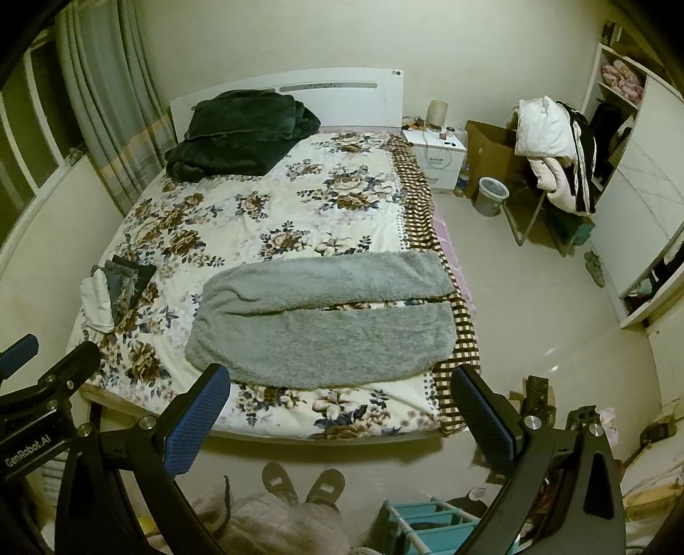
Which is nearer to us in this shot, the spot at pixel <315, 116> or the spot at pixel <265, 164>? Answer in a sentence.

Of the spot at pixel <315, 116> and the spot at pixel <265, 164>, the shallower in depth is the spot at pixel <265, 164>.

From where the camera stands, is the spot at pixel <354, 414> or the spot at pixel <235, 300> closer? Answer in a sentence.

Between the spot at pixel <354, 414> and the spot at pixel <235, 300>, the lens is nearest to the spot at pixel <354, 414>.

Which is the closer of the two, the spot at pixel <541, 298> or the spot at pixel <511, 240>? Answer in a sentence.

When the spot at pixel <541, 298> and the spot at pixel <511, 240> are compared by distance to the camera, the closer is the spot at pixel <541, 298>.

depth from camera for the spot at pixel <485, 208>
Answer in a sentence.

Judging by eye, the spot at pixel <485, 208> is 6.0 ft from the camera.

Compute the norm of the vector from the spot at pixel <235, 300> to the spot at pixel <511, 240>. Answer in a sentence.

The spot at pixel <511, 240> lies at a distance from the spot at pixel <235, 300> of about 6.5 ft.

